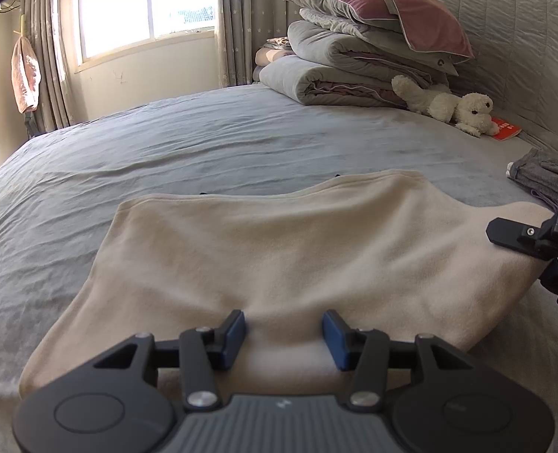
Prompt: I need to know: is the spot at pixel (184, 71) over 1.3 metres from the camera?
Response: Yep.

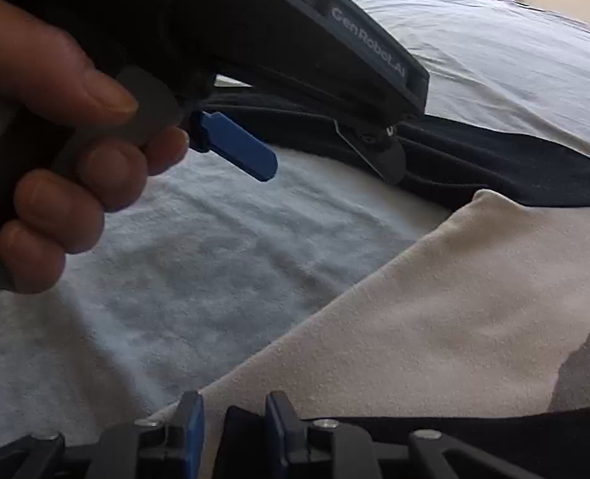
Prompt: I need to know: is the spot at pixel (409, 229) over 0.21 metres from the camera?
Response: Yep.

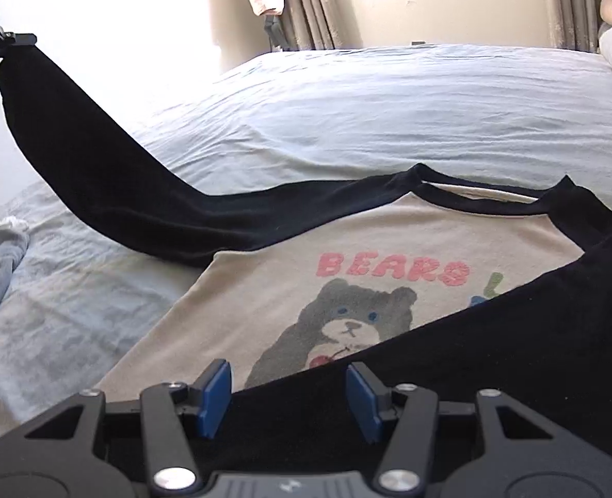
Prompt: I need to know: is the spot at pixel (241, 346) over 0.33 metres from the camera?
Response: Nope.

